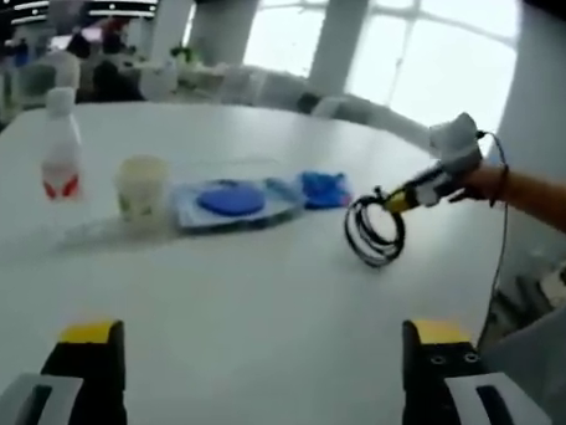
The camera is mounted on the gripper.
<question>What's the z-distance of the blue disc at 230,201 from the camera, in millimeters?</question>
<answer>Approximately 389 millimeters.</answer>
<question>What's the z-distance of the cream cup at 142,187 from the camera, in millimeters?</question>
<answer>Approximately 257 millimeters.</answer>
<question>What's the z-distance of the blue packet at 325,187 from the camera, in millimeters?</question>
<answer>Approximately 512 millimeters.</answer>
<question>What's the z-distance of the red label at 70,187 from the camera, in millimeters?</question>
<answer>Approximately 207 millimeters.</answer>
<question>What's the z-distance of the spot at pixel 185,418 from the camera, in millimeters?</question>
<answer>Approximately 141 millimeters.</answer>
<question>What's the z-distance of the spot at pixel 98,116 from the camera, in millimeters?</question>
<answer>Approximately 633 millimeters.</answer>
